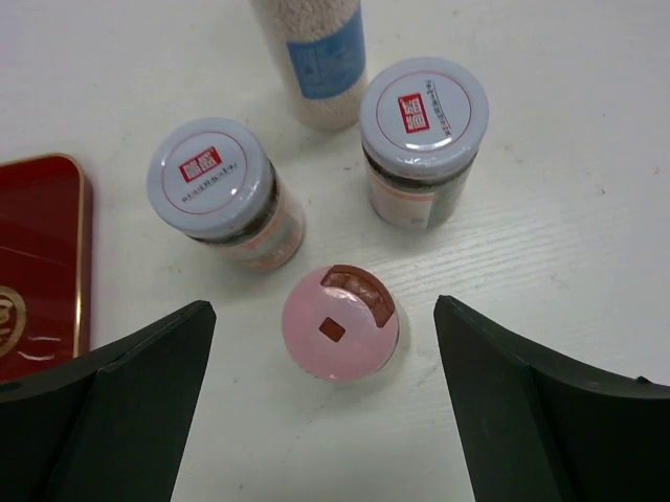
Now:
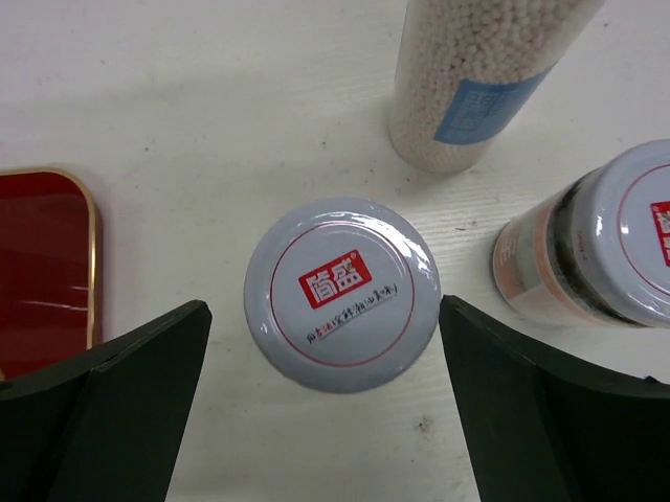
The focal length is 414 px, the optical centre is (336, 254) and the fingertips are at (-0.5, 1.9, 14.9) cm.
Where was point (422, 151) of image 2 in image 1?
[306, 112]
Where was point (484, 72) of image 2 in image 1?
[296, 33]
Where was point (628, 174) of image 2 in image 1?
[385, 83]
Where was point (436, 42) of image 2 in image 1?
[272, 23]
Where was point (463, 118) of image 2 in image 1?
[307, 75]
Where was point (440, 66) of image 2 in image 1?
[281, 41]
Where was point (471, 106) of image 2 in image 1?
[305, 62]
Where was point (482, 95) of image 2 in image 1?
[307, 52]
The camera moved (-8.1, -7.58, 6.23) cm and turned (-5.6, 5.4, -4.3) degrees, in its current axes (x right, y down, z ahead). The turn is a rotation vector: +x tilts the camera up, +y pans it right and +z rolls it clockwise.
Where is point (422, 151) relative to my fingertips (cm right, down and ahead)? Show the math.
In image 1: (306, 112)
Lens distortion: small
With the camera's turn undone = (306, 112) rotated by (5.6, -5.4, 4.3) degrees = (277, 60)
Parallax in x = 277 - 422 = -145 px
Pixels from centre = 277 - 336 = -59 px
Depth = (focal length · move right - pixels from centre · move ahead) / parallax = (414 · (-8.1) - (-59) · 6.23) / (-145) = (-3353.4 - (-367.57)) / (-145) = -2985.83 / (-145) = 20.6 cm
Right of the camera = (x - centre x) · depth / focal length = (422 - 336) · 20.6 / 414 = 4.3 cm
Down from the camera = (y - centre y) · depth / focal length = (151 - 254) · 20.6 / 414 = -5.1 cm
Offset = (right, down, depth) - fingertips = (4.3, -5.1, 20.6) - (-0.5, 1.9, 14.9) = (4.8, -7.0, 5.7) cm
Is that point where the fingertips would close? no
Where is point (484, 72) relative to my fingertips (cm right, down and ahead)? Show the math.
In image 1: (296, 33)
Lens distortion: small
With the camera's turn undone = (296, 33) rotated by (5.6, -5.4, 4.3) degrees = (272, -29)
Parallax in x = 272 - 484 = -212 px
Pixels from centre = 272 - 336 = -64 px
Depth = (focal length · move right - pixels from centre · move ahead) / parallax = (414 · (-8.1) - (-64) · 6.23) / (-212) = (-3353.4 - (-398.72)) / (-212) = -2954.68 / (-212) = 13.9 cm
Right of the camera = (x - centre x) · depth / focal length = (484 - 336) · 13.9 / 414 = 5.0 cm
Down from the camera = (y - centre y) · depth / focal length = (72 - 254) · 13.9 / 414 = -6.1 cm
Offset = (right, down, depth) - fingertips = (5.0, -6.1, 13.9) - (-0.5, 1.9, 14.9) = (5.5, -8.0, -1.0) cm
Is that point where the fingertips would close? no
